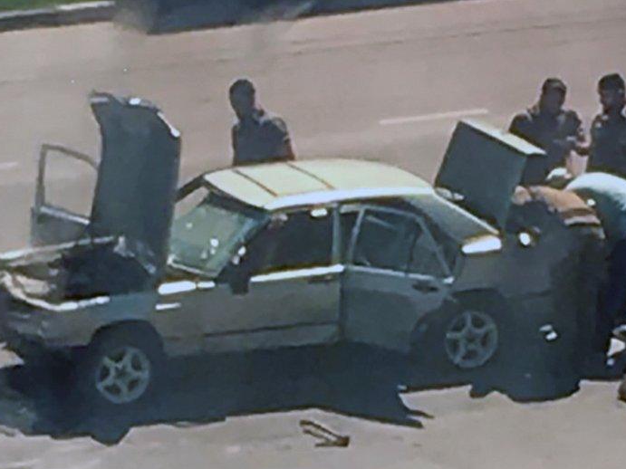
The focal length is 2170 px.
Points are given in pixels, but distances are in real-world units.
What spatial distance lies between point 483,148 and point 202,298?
2201mm

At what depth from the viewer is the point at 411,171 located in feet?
56.8

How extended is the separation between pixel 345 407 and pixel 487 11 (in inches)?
386

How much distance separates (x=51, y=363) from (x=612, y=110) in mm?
4093

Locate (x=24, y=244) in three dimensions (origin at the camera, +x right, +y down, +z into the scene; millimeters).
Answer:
(-2089, 76, 15758)

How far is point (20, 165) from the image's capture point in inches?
701

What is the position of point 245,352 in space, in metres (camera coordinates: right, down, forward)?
(-0.41, 0.72, 13.15)

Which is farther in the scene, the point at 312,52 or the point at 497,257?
the point at 312,52

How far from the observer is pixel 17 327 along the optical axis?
41.5 feet

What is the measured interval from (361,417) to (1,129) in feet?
23.2

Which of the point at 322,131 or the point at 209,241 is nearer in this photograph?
the point at 209,241

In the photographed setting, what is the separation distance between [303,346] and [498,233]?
4.54 feet

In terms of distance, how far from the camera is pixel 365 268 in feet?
43.2

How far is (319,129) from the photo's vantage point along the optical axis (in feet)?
61.1

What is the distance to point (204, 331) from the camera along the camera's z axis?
42.3ft

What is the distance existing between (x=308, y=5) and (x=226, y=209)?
881 centimetres

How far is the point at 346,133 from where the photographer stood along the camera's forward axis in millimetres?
18532

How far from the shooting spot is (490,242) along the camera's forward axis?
1323cm

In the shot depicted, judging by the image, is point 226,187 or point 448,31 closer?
point 226,187

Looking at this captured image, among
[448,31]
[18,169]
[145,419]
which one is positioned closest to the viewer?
[145,419]

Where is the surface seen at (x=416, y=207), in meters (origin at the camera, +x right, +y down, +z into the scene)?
(0.63, -0.16, 13.28)

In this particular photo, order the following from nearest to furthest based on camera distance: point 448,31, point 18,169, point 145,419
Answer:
point 145,419 → point 18,169 → point 448,31

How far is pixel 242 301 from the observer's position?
12.9 metres
